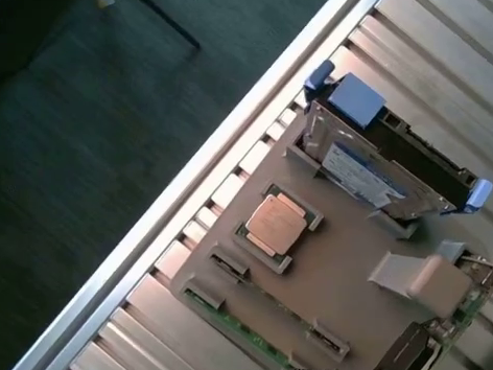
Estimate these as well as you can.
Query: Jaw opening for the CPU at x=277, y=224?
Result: Approx. 4.3 cm
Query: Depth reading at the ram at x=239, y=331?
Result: Approx. 34.4 cm
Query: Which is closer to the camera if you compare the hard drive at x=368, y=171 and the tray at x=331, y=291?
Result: The hard drive
